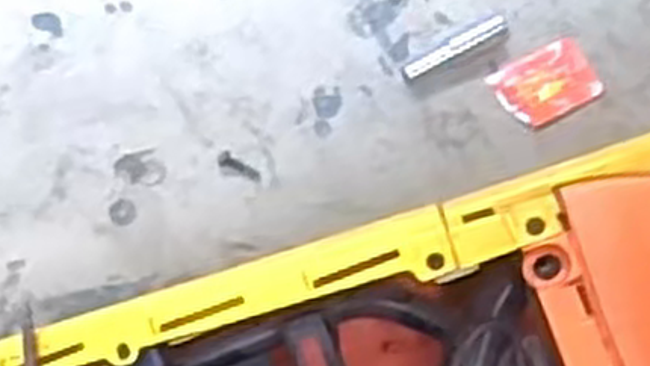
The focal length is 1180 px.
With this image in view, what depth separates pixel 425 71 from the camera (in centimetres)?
81.5

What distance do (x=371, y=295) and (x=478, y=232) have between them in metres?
0.070

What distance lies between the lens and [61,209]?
2.586ft

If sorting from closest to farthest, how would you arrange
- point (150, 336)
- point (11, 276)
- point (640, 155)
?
point (640, 155) → point (150, 336) → point (11, 276)

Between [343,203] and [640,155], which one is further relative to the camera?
[343,203]

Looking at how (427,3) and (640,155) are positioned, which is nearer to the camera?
(640,155)

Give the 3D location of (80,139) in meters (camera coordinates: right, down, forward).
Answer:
(-0.165, -0.029, 0.806)

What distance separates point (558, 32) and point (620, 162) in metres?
0.309

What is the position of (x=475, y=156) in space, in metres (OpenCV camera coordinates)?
(0.102, -0.018, 0.795)

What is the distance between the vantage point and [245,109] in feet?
2.668

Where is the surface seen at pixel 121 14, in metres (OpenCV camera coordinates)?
(-0.143, -0.118, 0.846)

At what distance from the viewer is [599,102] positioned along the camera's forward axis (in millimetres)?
808

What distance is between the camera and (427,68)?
80.9cm

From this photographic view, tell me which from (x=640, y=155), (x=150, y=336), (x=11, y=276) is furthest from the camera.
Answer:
(x=11, y=276)

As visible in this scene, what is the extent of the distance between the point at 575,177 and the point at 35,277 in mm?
380

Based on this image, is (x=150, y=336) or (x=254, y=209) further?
(x=254, y=209)

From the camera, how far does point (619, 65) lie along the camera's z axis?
82.0 cm

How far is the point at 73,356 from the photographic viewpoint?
58.3 cm

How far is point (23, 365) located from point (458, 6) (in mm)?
413

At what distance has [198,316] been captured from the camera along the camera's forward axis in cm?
58.0

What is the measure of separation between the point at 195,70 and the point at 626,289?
15.62 inches

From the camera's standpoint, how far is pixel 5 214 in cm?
78.8
